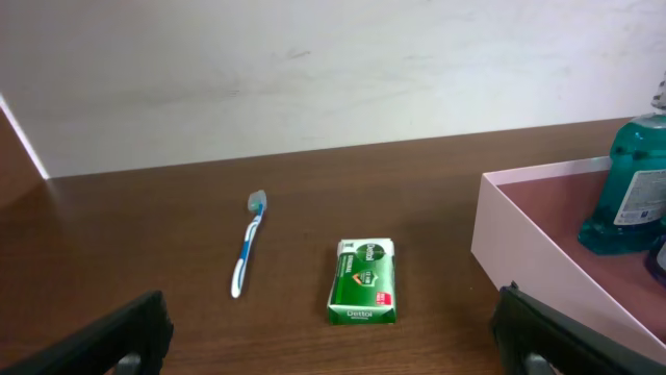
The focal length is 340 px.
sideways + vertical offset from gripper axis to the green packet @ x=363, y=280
Right: 2.6 cm; down: 12.8 cm.

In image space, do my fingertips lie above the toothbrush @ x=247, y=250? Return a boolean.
False.

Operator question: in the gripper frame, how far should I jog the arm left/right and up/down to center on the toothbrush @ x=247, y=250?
Left: 9.7 cm; down: 15.6 cm.

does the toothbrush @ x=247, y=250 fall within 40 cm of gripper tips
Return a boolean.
true

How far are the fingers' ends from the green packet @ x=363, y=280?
Approximately 20.4 cm.

